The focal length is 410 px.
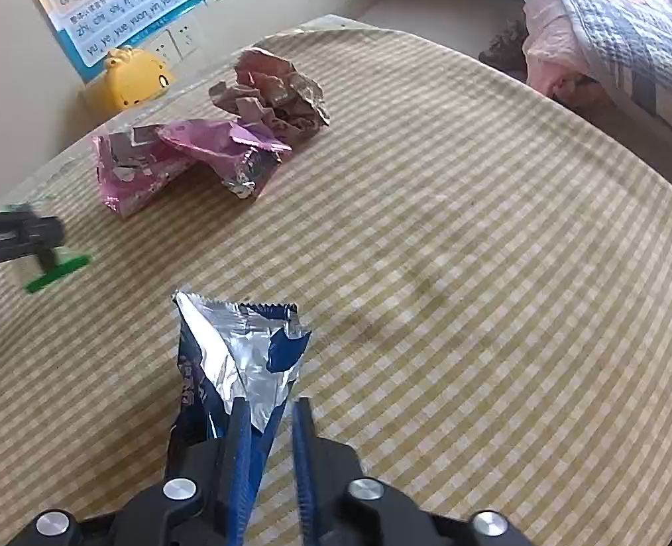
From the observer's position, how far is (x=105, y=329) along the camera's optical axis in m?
0.206

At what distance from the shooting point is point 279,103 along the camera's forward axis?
0.840 ft

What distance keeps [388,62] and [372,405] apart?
0.993 feet

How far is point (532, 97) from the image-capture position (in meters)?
0.290

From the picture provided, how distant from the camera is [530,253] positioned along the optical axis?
0.208 meters

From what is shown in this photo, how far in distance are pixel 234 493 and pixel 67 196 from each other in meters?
0.324

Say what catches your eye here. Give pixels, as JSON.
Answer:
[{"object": "blue foil wrapper", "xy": [239, 356]}]

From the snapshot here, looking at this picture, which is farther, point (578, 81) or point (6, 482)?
point (578, 81)

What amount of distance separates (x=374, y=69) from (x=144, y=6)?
0.646m

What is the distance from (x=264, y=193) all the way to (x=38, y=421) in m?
0.196

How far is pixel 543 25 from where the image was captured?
397 millimetres

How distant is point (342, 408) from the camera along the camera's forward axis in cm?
16.9

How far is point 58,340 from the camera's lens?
20.4 cm

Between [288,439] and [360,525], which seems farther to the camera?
[288,439]

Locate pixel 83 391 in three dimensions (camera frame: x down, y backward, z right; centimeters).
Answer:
(6.3, -18.4, -13.5)

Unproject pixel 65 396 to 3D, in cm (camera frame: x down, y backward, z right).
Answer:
(6.7, -18.2, -14.8)

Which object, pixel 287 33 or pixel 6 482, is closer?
pixel 6 482

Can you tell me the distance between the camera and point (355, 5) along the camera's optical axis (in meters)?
1.493
